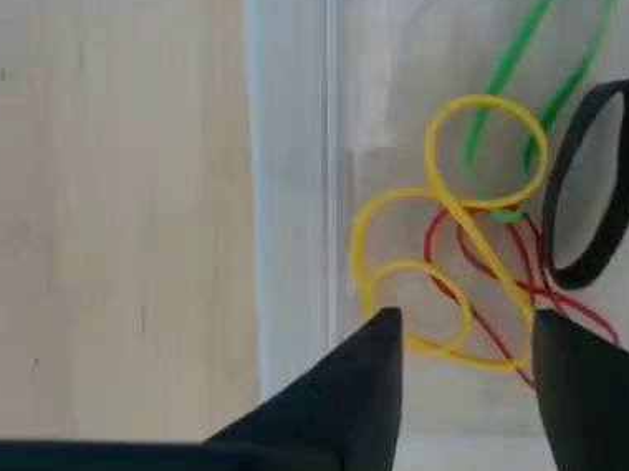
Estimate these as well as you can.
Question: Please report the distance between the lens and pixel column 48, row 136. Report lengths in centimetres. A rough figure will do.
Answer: 18

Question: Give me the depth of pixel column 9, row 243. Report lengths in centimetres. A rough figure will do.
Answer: 19

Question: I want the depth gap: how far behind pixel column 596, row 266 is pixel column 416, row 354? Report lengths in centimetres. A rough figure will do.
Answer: 4

